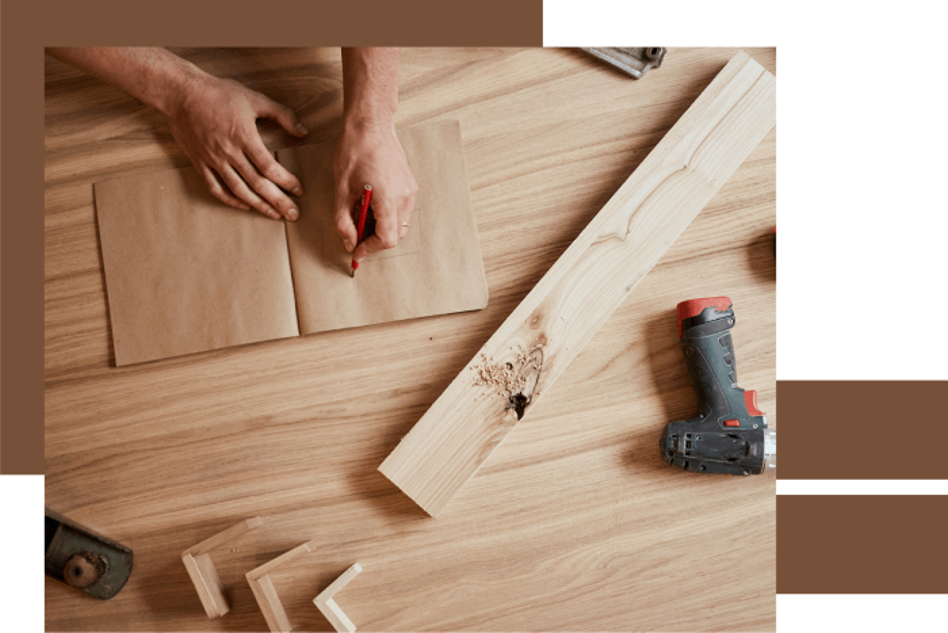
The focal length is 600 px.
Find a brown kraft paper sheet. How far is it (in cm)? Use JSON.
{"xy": [279, 262], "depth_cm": 67.1}
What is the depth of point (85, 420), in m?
0.674
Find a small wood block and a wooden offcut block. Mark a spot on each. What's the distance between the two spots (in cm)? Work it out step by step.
Small wood block: at (207, 568), depth ≈ 65.0 cm
Wooden offcut block: at (587, 283), depth ≈ 65.6 cm
Gap across the image ≈ 51.1 cm
Depth gap = 65.6 - 65.0 = 0.6 cm
Total distance = √(gap across the image² + depth gap²) = √(51.1² + 0.6²) = 51.1 cm
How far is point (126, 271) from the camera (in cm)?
67.6
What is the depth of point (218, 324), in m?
0.666
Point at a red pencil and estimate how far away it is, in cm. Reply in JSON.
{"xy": [362, 221], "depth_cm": 64.2}
